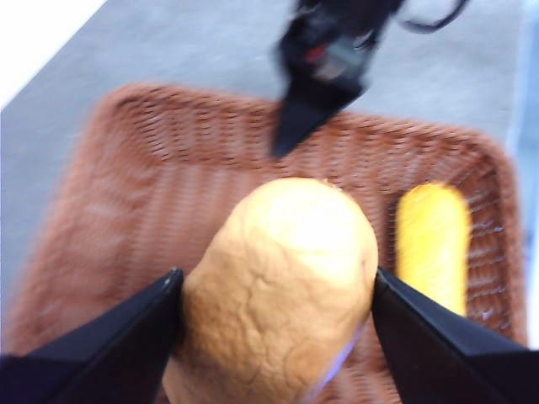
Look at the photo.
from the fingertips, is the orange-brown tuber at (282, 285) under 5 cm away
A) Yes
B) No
A) Yes
